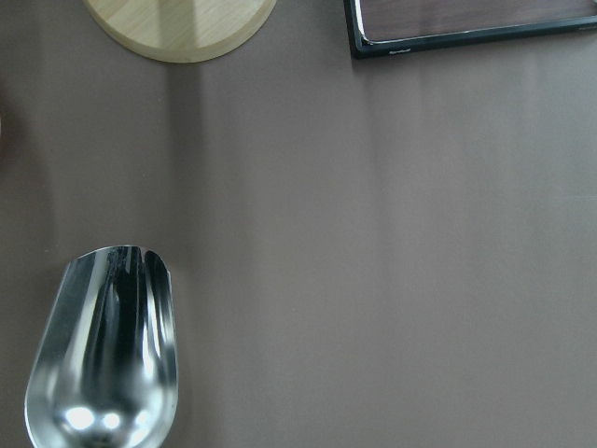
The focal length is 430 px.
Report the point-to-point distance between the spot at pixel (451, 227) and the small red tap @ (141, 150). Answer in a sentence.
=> I can't see the small red tap here.
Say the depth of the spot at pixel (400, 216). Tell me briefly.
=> Roughly 32 centimetres from the viewpoint.
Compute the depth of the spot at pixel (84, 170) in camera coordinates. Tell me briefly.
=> Roughly 31 centimetres from the viewpoint.
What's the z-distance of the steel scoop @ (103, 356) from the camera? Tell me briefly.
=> About 29 centimetres.
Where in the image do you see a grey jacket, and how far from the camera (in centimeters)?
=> I can't answer that: there isn't a grey jacket in the photo.
